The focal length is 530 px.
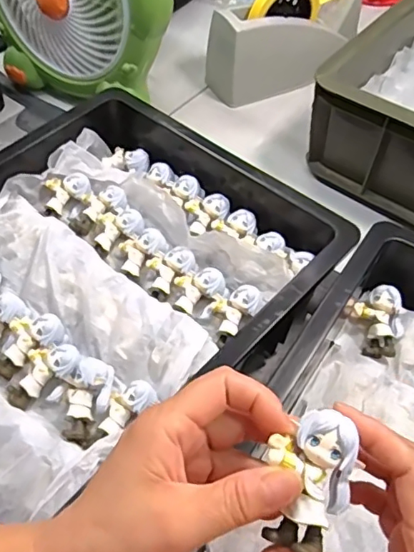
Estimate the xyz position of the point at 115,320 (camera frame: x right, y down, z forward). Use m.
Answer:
(-0.075, 0.037, 0.430)

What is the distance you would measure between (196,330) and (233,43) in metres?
0.379

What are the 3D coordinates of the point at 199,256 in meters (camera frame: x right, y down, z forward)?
(-0.007, -0.018, 0.485)

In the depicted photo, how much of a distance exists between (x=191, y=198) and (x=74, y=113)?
0.469 ft

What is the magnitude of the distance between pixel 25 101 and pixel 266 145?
31.6 centimetres

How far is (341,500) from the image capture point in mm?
238

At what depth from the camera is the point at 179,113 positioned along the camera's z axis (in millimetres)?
680

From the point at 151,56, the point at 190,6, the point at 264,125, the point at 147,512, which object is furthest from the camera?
the point at 190,6

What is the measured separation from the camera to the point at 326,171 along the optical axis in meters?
0.612

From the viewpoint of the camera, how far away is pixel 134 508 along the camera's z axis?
20.8cm

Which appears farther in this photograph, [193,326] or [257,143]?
[257,143]

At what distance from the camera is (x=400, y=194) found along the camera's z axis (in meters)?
0.575

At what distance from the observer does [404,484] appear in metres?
0.235

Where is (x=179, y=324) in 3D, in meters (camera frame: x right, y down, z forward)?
(-0.022, 0.040, 0.429)

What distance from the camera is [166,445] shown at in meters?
0.220

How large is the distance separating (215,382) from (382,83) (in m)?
0.526

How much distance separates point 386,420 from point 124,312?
8.90 inches

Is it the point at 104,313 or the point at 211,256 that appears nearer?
the point at 104,313

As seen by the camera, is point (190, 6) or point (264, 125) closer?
point (264, 125)

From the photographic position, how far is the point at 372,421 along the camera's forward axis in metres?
0.247

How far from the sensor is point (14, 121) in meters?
0.673

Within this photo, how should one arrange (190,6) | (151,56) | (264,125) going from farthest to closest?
(190,6)
(264,125)
(151,56)

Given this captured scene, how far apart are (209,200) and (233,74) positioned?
0.230 m
